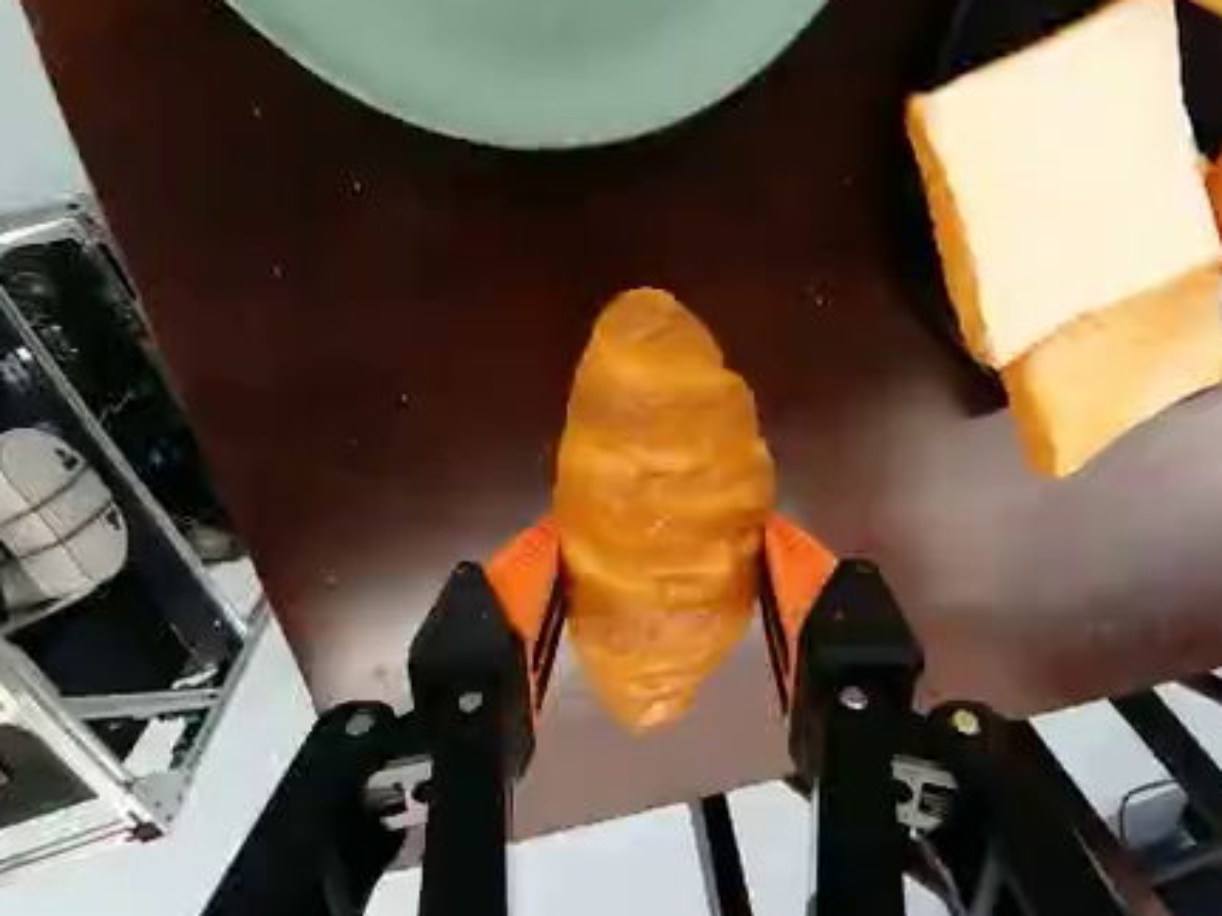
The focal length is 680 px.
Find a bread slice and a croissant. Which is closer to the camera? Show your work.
Bread slice: at (1061, 163), depth ~ 24.8 cm
Croissant: at (664, 477), depth ~ 15.8 cm
Comparison: 15.8 < 24.8
Closer to the camera: croissant
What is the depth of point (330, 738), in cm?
11.6
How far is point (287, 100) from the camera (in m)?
0.23
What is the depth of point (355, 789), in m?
0.11
